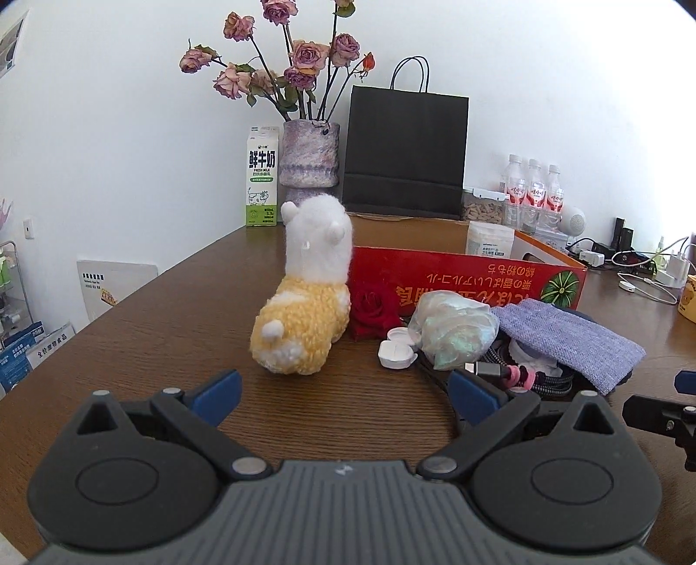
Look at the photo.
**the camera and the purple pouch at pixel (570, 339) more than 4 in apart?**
yes

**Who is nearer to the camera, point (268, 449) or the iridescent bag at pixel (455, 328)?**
point (268, 449)

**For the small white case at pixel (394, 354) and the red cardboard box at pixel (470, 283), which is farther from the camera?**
the red cardboard box

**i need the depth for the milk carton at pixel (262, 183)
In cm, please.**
68 cm

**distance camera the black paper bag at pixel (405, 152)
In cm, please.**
62 cm

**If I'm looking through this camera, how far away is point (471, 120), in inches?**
26 in

